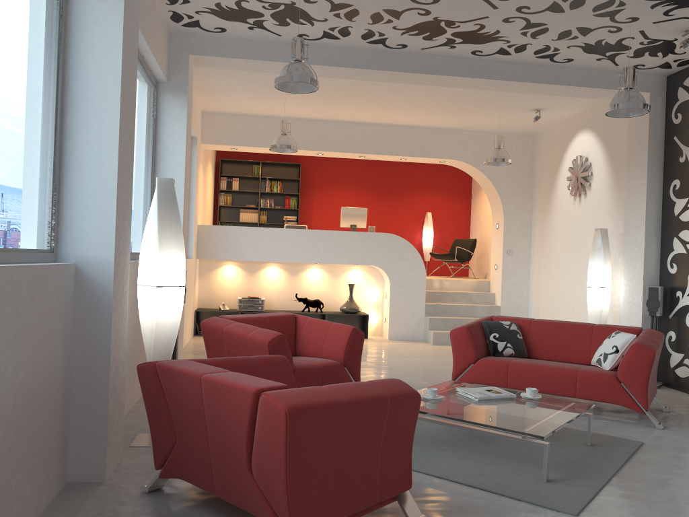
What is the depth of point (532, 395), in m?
4.439
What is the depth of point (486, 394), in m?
4.479
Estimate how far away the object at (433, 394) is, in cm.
433.1
